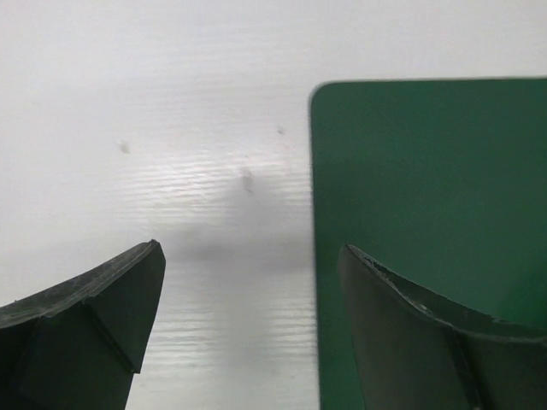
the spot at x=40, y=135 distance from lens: 8 inches
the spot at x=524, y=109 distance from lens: 9 inches
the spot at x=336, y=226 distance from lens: 9 inches
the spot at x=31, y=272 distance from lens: 8 inches
